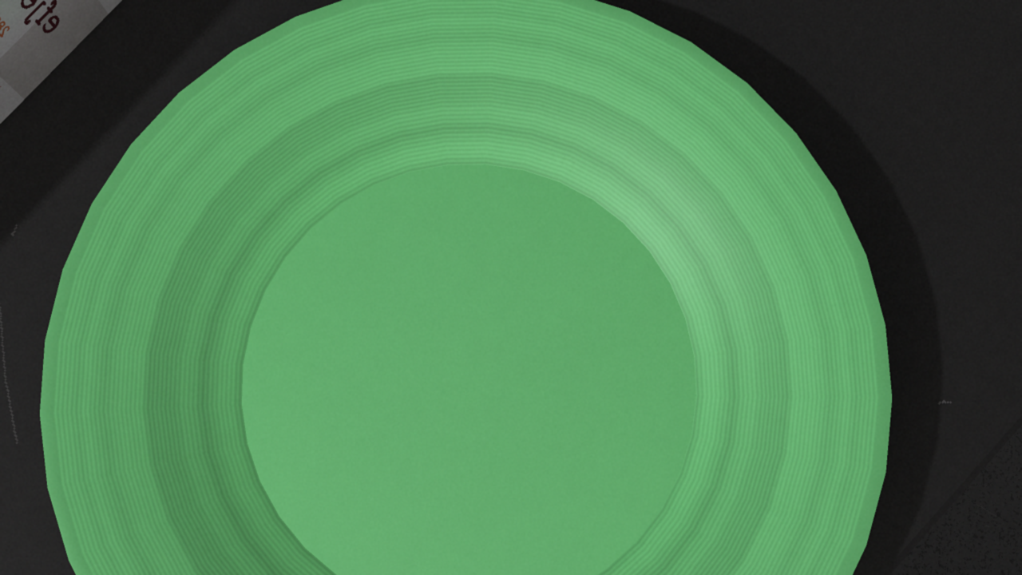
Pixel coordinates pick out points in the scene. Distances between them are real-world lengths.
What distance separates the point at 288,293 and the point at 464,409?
52 millimetres

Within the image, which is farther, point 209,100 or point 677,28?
point 677,28

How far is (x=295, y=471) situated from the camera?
277 millimetres

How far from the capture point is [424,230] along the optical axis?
0.952 ft

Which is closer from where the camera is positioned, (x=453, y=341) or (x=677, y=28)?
(x=453, y=341)

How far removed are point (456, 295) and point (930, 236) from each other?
12.1cm

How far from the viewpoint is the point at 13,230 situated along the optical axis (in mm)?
294

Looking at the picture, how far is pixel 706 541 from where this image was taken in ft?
0.88

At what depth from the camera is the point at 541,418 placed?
280 mm

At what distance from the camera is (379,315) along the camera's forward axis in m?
0.28

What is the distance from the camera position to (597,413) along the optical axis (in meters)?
0.28

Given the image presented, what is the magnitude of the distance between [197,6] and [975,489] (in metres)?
0.90

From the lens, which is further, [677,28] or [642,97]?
[677,28]

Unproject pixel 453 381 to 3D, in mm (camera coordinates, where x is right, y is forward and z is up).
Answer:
(-14, 282, -23)

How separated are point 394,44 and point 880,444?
149 mm

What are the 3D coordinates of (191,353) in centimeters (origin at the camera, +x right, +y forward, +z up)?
(-7.6, 27.8, -1.6)

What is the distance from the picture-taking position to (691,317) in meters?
0.28
